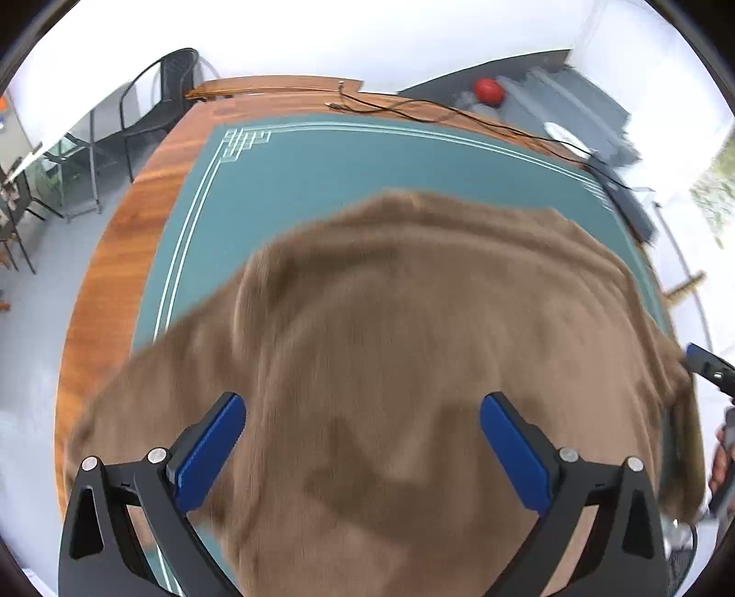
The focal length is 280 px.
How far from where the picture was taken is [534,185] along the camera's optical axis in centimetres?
29.9

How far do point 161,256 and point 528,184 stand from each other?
0.43 meters

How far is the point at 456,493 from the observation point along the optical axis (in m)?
0.15

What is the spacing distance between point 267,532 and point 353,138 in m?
0.39

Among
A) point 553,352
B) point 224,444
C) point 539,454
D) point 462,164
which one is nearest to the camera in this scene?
point 539,454

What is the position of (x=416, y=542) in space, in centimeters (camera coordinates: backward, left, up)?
(-13.9, -3.6, -15.2)

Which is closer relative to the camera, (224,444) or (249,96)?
(224,444)

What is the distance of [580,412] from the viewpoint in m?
0.17

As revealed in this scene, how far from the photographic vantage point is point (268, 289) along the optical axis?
0.20 metres

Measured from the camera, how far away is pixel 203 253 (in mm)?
211

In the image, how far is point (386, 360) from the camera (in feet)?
0.63

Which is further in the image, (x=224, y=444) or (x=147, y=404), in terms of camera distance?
(x=147, y=404)

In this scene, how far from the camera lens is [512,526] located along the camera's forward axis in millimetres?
143

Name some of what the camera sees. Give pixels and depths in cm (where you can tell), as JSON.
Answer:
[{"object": "black chair", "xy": [152, 101]}, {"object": "green mat", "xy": [321, 160], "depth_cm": 26.9}, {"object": "wooden table", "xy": [133, 220], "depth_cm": 22.3}, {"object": "brown knitted garment", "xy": [391, 321], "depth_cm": 20.5}, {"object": "red ball", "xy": [488, 88], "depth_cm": 125.9}]

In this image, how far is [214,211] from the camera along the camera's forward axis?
23.1 cm

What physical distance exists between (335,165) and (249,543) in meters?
0.34

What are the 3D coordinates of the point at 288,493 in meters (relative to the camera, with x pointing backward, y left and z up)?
(-0.146, 0.046, -0.113)

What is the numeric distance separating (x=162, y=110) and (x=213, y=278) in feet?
5.77
